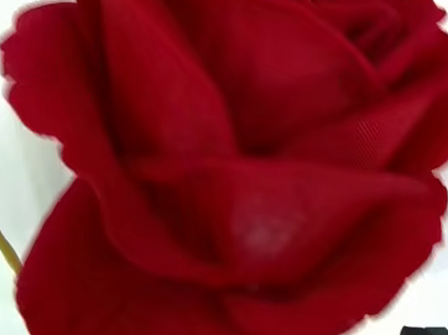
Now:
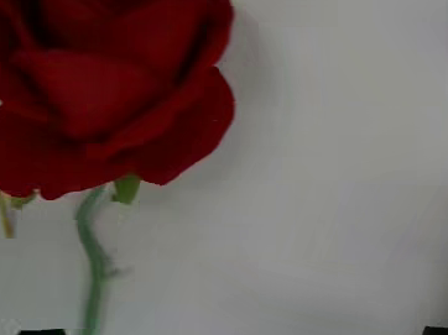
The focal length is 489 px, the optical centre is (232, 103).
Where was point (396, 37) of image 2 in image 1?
out of view
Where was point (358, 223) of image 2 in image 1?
out of view
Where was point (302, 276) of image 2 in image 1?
out of view
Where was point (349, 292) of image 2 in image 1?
out of view
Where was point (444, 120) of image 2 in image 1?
out of view
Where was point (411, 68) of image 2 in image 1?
out of view
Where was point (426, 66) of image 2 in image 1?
out of view
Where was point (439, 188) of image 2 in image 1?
out of view
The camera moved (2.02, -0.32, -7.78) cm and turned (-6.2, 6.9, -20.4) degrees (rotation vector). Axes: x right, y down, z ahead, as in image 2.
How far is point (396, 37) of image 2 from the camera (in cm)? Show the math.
Match in image 1: out of view, so can't triangulate
Depth by eye ≈ 19.4 cm
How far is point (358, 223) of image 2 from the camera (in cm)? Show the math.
Match in image 1: out of view, so can't triangulate
Depth by eye ≈ 21.4 cm
